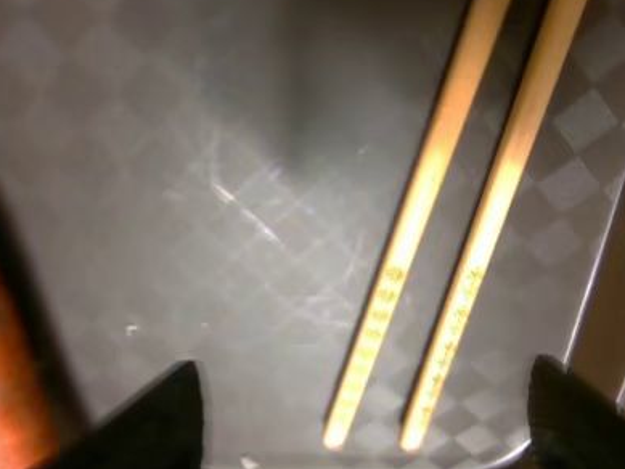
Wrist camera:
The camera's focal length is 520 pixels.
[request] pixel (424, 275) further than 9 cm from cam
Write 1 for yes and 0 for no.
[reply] 1
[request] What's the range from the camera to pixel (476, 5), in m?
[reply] 0.111 m
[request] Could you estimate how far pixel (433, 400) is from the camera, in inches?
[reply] 6.6 in
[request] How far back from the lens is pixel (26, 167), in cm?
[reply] 13.9 cm
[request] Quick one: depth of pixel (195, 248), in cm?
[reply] 14.7 cm
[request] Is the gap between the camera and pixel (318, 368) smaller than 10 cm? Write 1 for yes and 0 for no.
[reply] 0
